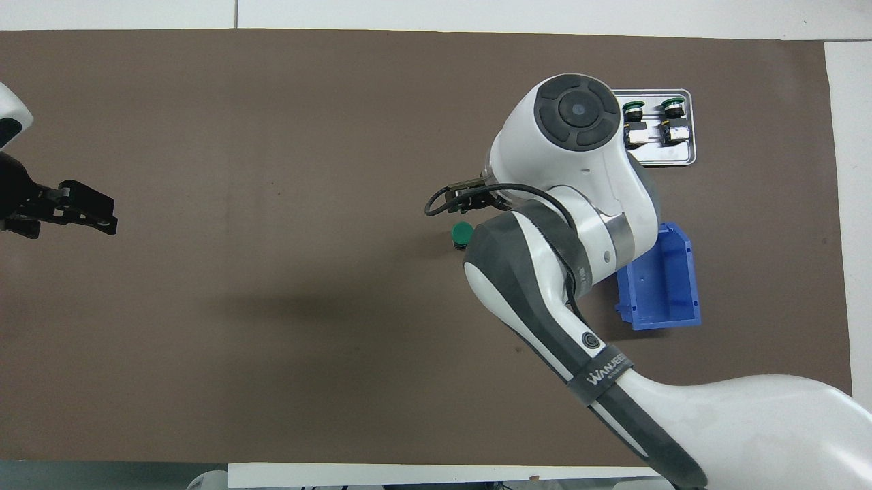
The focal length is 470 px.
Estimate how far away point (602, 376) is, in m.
0.34
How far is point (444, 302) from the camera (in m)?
0.84
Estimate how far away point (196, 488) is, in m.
0.87
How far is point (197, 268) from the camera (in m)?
0.84
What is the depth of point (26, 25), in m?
0.89
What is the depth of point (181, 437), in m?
0.81
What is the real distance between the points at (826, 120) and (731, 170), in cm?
20.5
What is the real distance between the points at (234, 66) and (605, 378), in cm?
85.3
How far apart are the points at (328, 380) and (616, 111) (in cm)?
66.9
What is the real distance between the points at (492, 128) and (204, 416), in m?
0.73
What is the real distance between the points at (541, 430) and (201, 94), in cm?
87.4
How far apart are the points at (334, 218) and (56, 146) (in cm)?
53.8
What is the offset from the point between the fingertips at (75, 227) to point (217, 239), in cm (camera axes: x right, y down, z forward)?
3.6, 1.0, 28.7
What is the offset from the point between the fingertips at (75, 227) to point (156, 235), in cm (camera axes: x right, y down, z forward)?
-7.7, 0.3, 29.0
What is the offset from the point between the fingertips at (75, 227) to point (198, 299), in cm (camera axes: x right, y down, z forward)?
0.4, 11.8, 28.2
